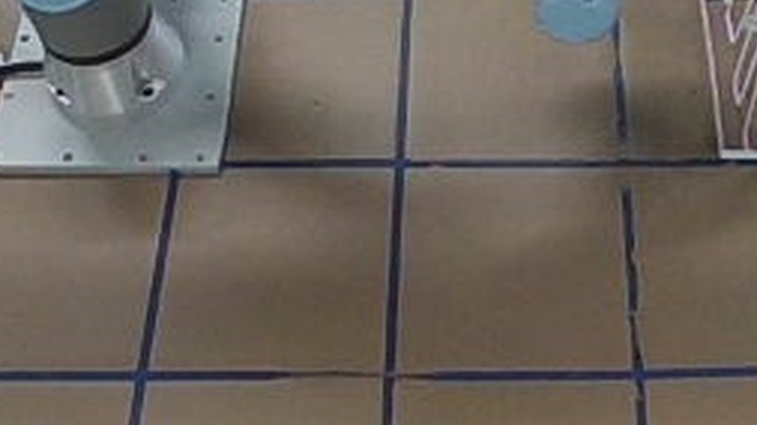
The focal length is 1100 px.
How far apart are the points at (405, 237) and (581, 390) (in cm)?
24.4
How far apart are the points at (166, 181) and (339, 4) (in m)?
0.294
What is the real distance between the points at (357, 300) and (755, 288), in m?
0.398
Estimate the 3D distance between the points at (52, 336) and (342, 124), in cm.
36.7
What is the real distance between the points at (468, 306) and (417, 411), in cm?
11.8
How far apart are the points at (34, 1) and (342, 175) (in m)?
0.342
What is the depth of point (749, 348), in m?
1.074
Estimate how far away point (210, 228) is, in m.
1.147
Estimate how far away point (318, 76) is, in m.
1.241
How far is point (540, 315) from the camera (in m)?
1.095
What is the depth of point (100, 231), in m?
1.146
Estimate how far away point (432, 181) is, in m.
1.172
